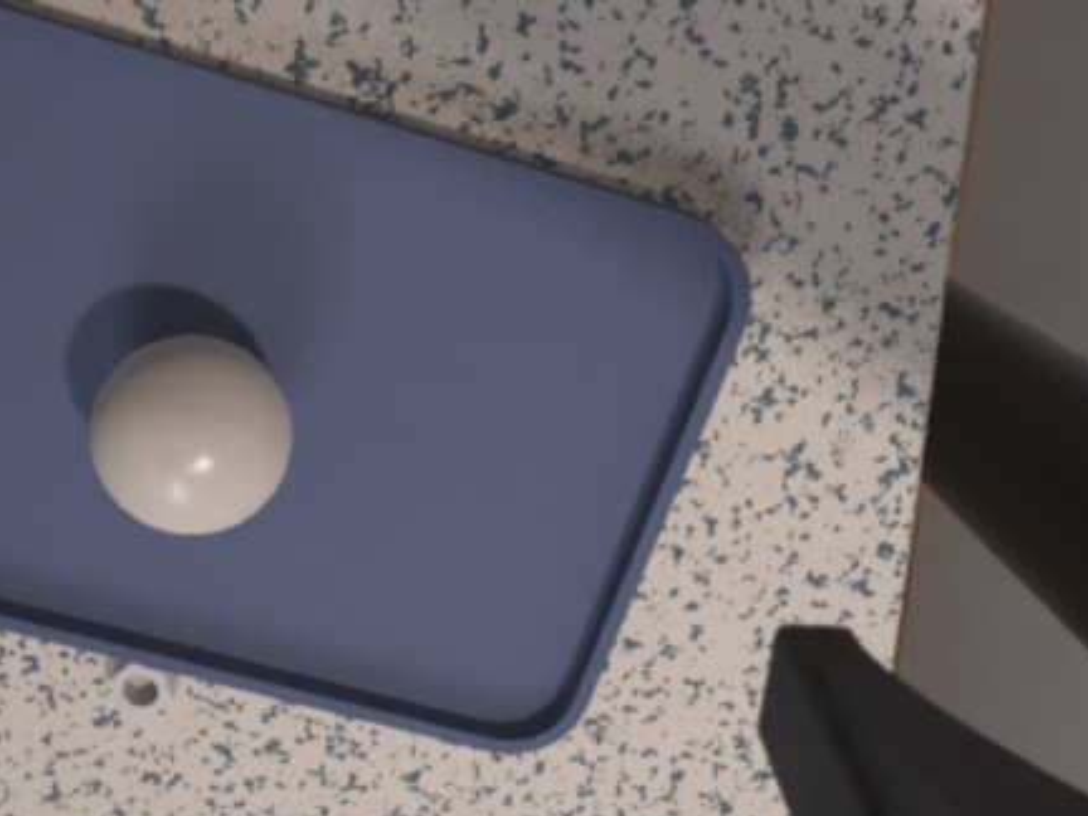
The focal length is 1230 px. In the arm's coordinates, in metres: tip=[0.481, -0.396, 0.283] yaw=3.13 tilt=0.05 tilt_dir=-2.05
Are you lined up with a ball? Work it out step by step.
Ball: at (190, 434)
Where the gripper would land: (365, 218)
Offset right in the picture ≈ -0.043 m
Offset up in the picture ≈ -0.048 m
Picture right, in the arm's axes = (cos(yaw), sin(yaw)) = (cos(3.13), sin(3.13)) = (-1.000, 0.012)
Picture up, in the arm's axes = (-sin(yaw), cos(yaw)) = (-0.012, -1.000)
Move = offset right * picture right + offset up * picture up = -0.043 * (-1.000, 0.012) + (-0.048) * (-0.012, -1.000) = (0.044, 0.047) m
New position = tip + move = (0.481, -0.396) + (0.044, 0.047) = (0.525, -0.349) m
Length of the move = sqrt(0.044^2 + 0.047^2) = 0.064 m
Lined up (within 0.02 m)? 0.064 >= 0.02, so no
